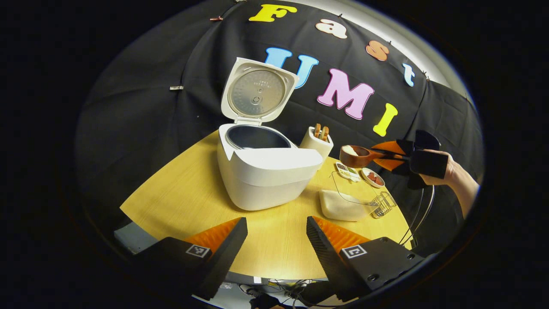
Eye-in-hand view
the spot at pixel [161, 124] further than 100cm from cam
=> No.
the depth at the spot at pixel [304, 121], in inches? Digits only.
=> 32.6
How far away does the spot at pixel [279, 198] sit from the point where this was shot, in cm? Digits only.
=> 32.9
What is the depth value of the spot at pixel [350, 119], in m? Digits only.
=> 0.800
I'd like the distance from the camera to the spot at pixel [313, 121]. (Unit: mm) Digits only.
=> 826
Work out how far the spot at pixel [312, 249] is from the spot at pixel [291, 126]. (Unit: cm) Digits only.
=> 75.5
